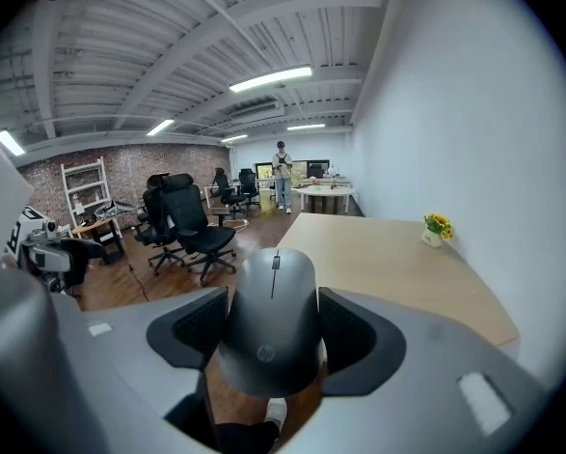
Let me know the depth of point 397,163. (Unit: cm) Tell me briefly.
The camera is 138 cm from point 397,163.
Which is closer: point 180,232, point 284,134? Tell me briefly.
Point 180,232 is nearer the lens.
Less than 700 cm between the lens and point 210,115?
Yes.
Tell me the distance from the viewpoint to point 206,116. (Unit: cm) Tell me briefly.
Estimated at 372 cm.
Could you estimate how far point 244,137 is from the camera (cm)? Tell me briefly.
It's about 582 cm away.
